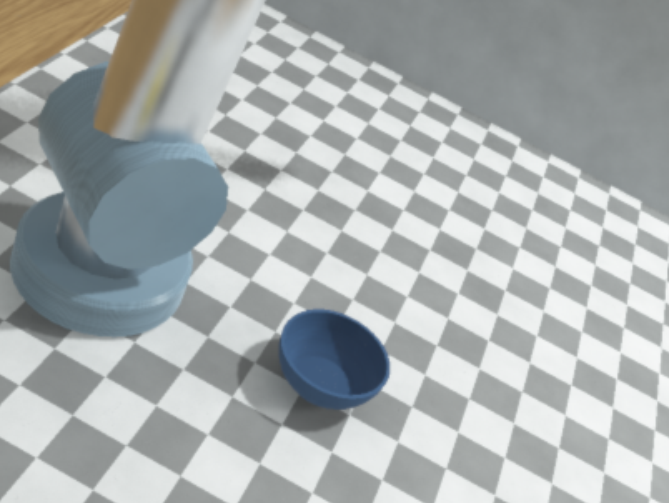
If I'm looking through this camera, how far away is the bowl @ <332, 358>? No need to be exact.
That's 741 mm.
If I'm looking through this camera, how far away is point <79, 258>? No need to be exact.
That's 670 mm.
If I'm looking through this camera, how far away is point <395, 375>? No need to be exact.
That's 760 mm.
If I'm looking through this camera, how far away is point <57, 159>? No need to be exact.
That's 636 mm.
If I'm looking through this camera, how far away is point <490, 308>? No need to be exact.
That's 869 mm.
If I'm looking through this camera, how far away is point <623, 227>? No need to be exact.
That's 1071 mm.
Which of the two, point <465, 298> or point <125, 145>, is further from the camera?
Probably point <465, 298>.
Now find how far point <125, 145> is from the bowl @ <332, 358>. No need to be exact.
Roughly 241 mm in a straight line.
